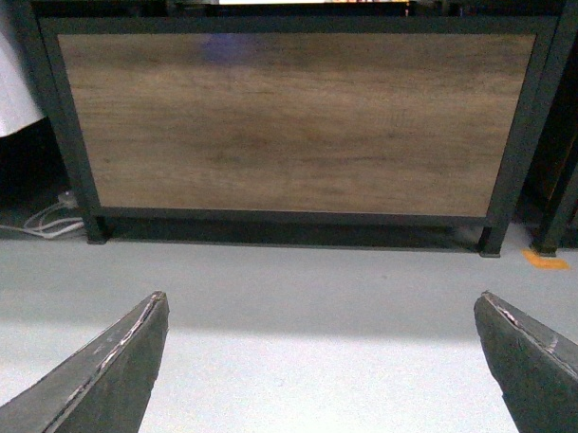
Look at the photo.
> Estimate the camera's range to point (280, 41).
About 0.745 m
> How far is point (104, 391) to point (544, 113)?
About 0.958 m
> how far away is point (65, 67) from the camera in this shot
About 0.794 m
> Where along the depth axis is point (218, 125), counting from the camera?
About 0.837 m
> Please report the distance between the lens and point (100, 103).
About 0.829 m
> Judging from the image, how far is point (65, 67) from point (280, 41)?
About 0.458 m
